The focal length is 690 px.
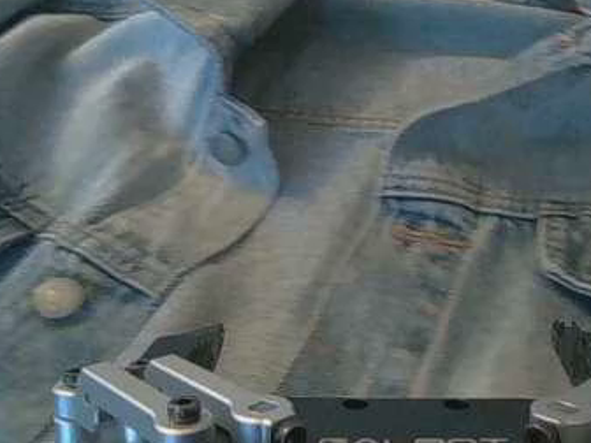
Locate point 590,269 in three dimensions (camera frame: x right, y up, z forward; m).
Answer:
(0.112, -0.018, 0.254)

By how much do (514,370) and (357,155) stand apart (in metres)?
0.132

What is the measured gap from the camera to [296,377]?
0.779 feet

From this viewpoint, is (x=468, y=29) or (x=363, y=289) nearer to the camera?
(x=363, y=289)

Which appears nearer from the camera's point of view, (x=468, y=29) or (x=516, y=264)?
(x=516, y=264)

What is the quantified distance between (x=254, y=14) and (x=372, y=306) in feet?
0.517

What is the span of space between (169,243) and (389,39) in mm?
181

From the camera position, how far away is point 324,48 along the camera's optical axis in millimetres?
388

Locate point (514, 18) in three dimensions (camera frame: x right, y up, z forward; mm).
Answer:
(122, 113, 369)

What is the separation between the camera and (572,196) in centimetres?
28.6

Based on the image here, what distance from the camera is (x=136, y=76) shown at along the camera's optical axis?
356mm

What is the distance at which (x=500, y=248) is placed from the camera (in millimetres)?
270

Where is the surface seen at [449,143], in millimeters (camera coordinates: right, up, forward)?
(72, 37, 316)

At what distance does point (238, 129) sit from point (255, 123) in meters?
0.013

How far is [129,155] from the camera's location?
13.26 inches

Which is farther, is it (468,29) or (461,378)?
(468,29)

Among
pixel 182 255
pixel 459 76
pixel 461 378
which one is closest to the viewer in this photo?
pixel 461 378

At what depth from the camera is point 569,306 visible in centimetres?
24.6

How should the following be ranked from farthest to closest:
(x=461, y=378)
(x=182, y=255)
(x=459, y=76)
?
1. (x=459, y=76)
2. (x=182, y=255)
3. (x=461, y=378)

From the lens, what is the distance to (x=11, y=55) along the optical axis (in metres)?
0.348

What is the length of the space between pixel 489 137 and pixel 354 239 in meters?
0.079

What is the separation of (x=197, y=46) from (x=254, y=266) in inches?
4.92

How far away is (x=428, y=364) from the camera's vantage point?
0.232 metres
